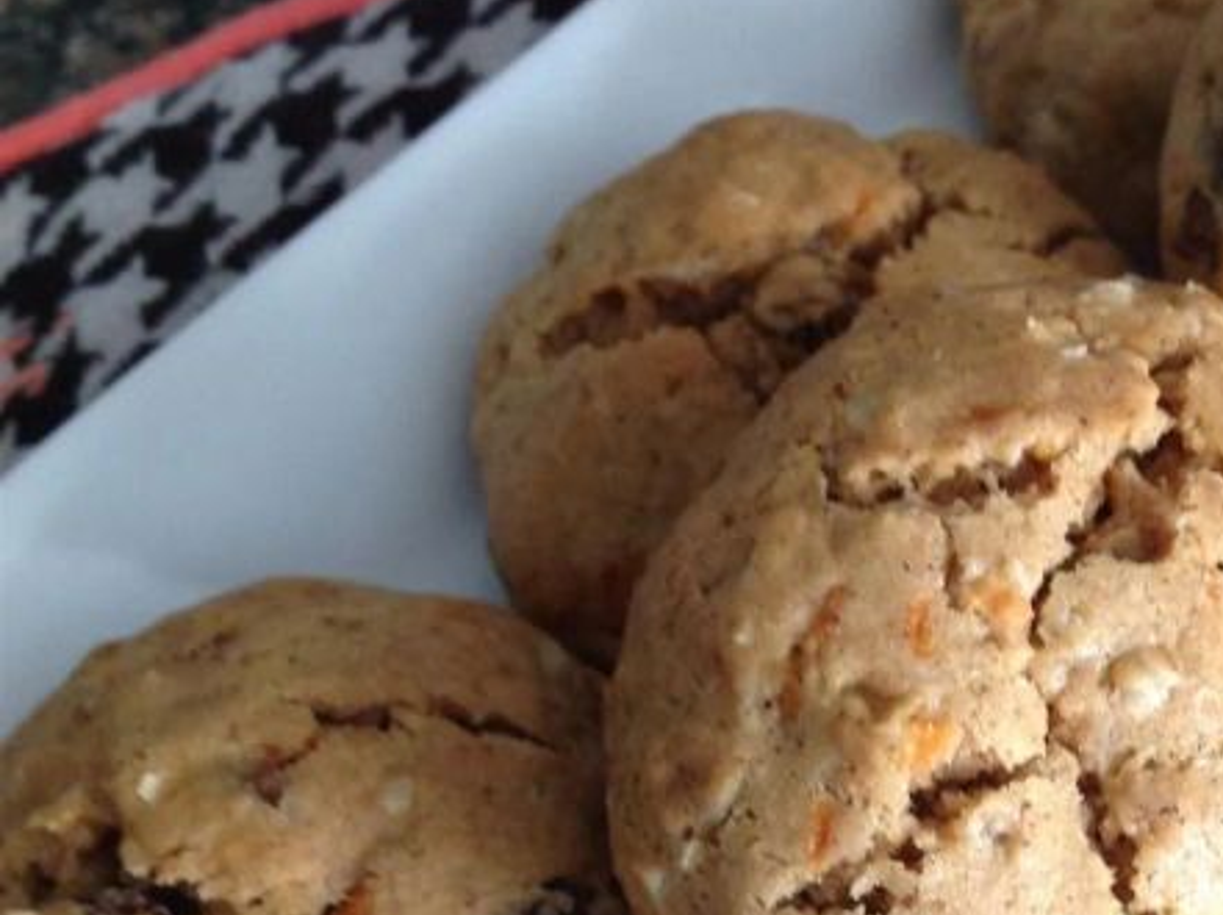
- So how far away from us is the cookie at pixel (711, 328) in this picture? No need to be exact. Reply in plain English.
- The cookie at pixel (711, 328) has a depth from the camera of 0.31m.
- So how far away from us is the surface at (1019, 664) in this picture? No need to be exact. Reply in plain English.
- The surface at (1019, 664) has a depth from the camera of 0.25m.
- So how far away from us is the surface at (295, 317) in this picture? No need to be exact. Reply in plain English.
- The surface at (295, 317) has a depth from the camera of 0.33m.
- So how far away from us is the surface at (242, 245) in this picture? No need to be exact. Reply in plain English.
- The surface at (242, 245) has a depth from the camera of 0.38m.
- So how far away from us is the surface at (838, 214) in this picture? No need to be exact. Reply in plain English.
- The surface at (838, 214) has a depth from the camera of 0.31m.
